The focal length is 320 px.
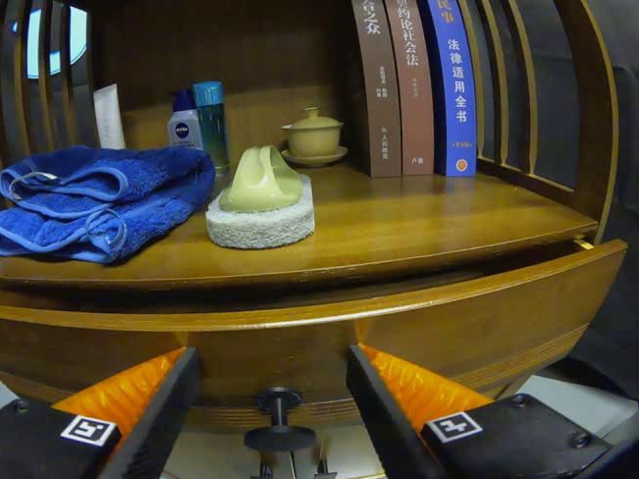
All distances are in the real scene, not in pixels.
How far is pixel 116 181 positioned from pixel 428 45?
0.337 meters

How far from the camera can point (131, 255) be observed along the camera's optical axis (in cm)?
18.2

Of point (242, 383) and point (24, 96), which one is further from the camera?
point (24, 96)

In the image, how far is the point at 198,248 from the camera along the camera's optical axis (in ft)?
0.632

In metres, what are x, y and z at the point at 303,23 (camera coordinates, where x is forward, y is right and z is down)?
(0.372, -0.009, -0.365)

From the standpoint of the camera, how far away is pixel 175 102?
0.366 meters

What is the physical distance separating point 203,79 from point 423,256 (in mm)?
421

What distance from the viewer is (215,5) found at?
337mm

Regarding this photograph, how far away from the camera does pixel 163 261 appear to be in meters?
0.177

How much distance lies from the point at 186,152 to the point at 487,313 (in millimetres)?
274

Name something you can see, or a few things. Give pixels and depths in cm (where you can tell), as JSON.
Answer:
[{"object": "lidded teacup", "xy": [312, 134], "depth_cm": 36.4}, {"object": "white tube", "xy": [109, 116], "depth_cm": 32.9}, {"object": "knob", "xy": [277, 423]}, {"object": "desk", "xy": [423, 227], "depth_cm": 20.8}]

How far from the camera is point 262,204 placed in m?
0.191

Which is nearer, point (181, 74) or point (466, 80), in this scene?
point (466, 80)

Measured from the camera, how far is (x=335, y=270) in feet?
0.545

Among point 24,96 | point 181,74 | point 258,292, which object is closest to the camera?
point 258,292

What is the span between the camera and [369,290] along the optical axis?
0.173 metres

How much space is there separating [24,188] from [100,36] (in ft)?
1.206

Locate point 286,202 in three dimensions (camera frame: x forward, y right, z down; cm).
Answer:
(19.7, -2.0, -2.6)
